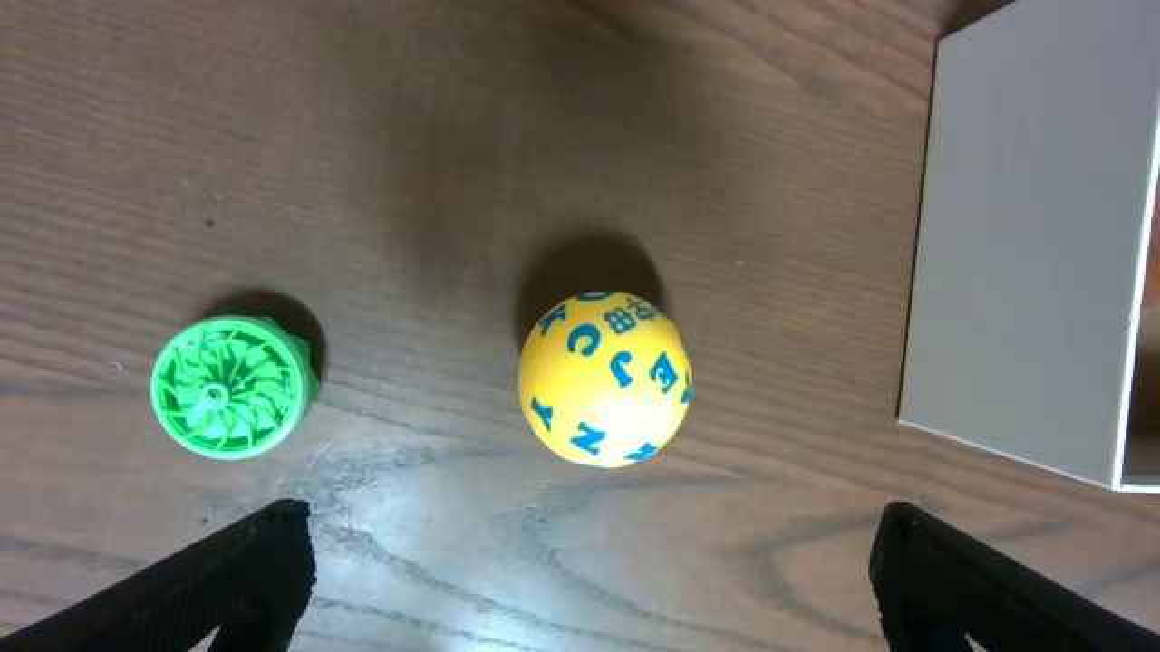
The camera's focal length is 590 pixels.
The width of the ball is 62 mm.
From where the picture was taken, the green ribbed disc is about 205 mm away.
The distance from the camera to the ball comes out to 196 mm.
